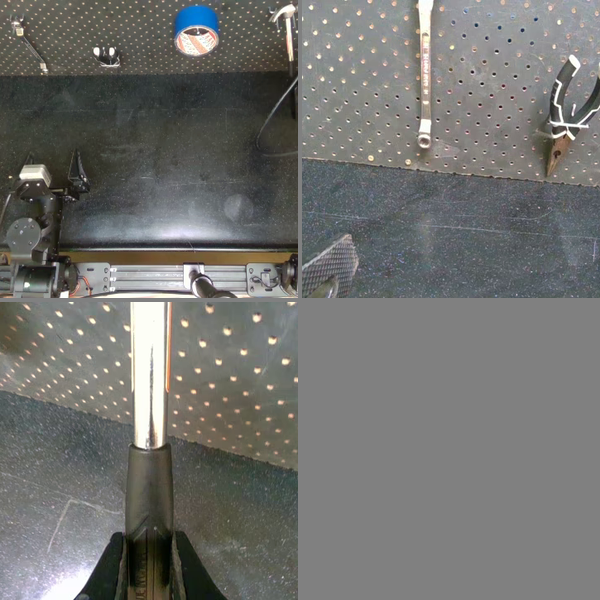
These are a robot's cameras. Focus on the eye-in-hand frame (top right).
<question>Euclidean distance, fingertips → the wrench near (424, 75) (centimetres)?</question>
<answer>Looks like 25.1 cm.</answer>
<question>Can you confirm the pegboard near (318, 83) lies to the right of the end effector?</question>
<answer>nope</answer>
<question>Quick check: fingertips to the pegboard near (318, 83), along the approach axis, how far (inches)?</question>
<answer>9.6 in along the approach axis.</answer>
